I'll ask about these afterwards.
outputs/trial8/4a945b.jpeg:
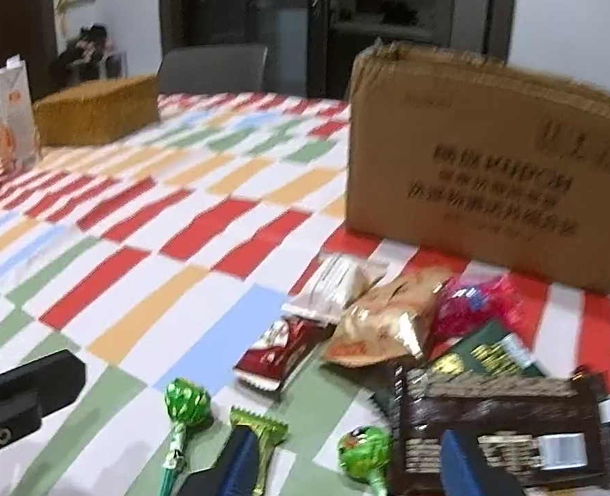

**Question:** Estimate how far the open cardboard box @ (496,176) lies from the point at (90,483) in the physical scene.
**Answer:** 320 millimetres

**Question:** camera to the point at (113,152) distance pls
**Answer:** 618 millimetres

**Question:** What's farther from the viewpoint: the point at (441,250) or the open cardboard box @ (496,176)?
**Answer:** the point at (441,250)

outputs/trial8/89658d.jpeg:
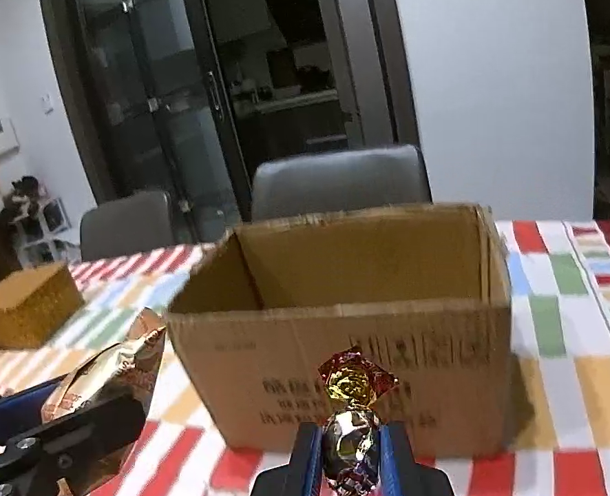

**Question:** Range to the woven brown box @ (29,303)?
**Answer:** 632 millimetres

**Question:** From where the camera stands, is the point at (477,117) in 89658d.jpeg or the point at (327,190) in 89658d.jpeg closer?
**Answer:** the point at (327,190) in 89658d.jpeg

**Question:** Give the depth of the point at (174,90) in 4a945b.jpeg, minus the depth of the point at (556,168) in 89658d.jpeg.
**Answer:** -201 millimetres

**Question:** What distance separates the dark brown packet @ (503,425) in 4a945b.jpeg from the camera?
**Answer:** 164 millimetres

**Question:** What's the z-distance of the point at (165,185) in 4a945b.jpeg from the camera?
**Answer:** 480 millimetres

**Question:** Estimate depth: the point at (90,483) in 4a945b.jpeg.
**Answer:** 173 millimetres

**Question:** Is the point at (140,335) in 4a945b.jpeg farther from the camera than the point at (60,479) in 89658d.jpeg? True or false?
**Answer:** true

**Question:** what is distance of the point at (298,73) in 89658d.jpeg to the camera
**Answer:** 3562 millimetres

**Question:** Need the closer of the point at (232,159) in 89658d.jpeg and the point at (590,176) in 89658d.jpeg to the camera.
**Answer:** the point at (590,176) in 89658d.jpeg

